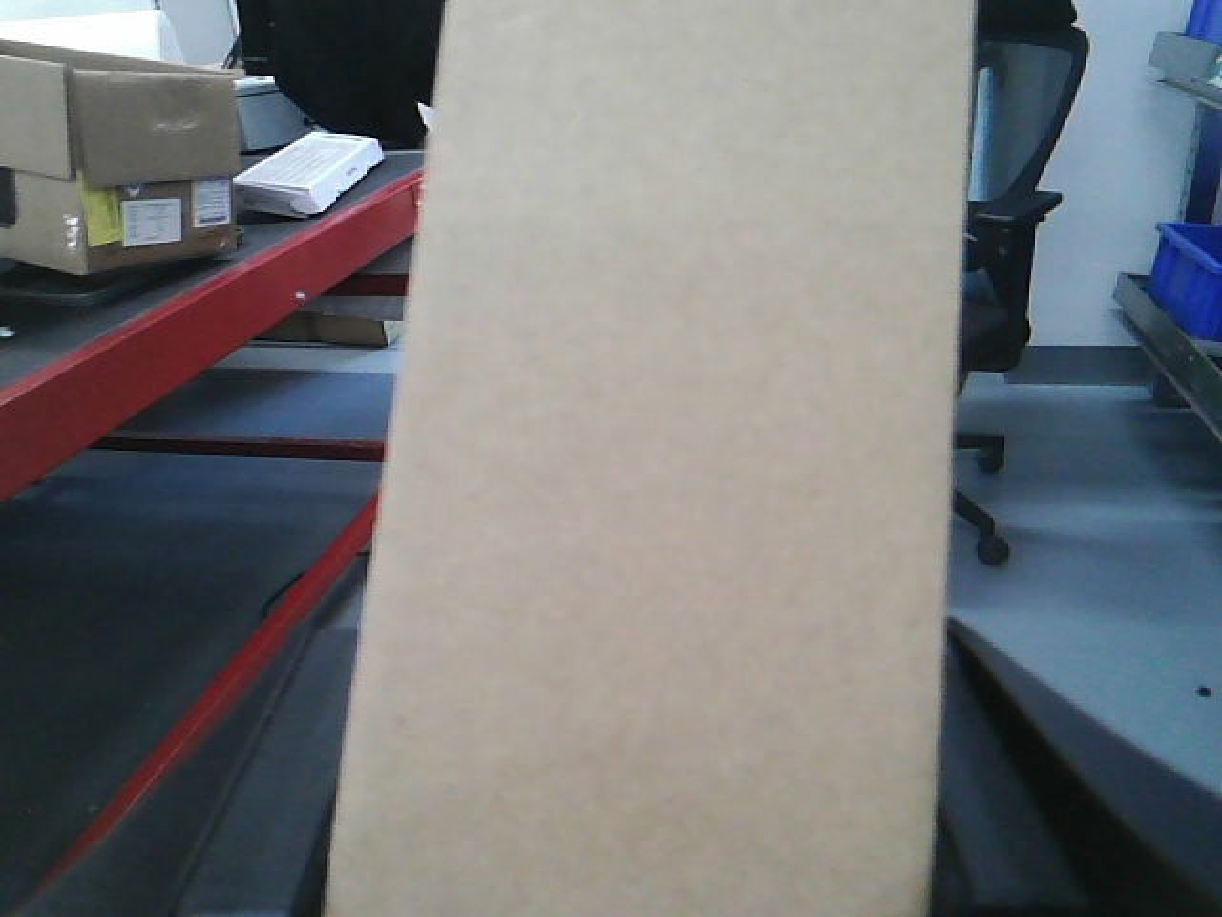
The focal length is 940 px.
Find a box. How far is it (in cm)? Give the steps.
Location: (671, 438)
Opposite edges: (389, 445), (950, 473)
Size in pixels = sqrt((950 - 389)^2 + (473 - 445)^2) = 562 px
Real size ≈ 4.7 cm
Distance from the camera = focal length * real size / size in pixels = 940 * 4.7 / 562 = 7.9 cm
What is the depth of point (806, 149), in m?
0.08
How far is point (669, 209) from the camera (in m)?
0.08
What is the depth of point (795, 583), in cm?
7.7
